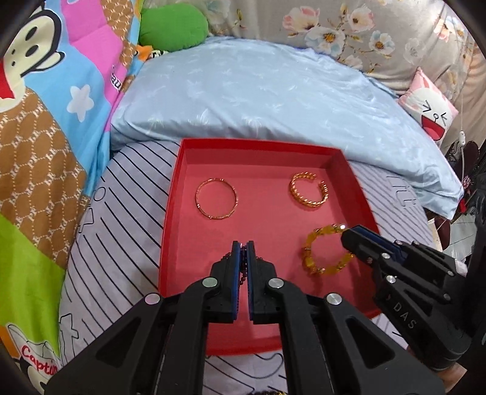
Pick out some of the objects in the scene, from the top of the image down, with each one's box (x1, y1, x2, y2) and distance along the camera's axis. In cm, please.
light blue pillow: [111, 37, 463, 218]; 35.2 cm
red tray: [159, 139, 379, 355]; 23.6 cm
thin gold bangle: [289, 172, 328, 208]; 26.6 cm
yellow beaded bracelet: [302, 224, 354, 275]; 19.9 cm

